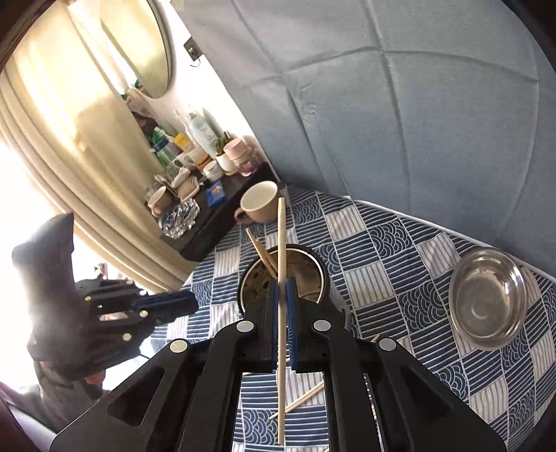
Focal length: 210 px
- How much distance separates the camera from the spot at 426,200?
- Estimated at 31.0 cm.
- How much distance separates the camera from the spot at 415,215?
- Estimated at 35.9 cm.
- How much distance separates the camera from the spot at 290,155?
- Estimated at 49.3 cm.
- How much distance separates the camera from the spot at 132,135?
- Estimated at 77.9 cm.
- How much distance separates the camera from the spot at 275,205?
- Estimated at 49.8 cm.
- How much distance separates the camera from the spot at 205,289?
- Estimated at 48.8 cm.
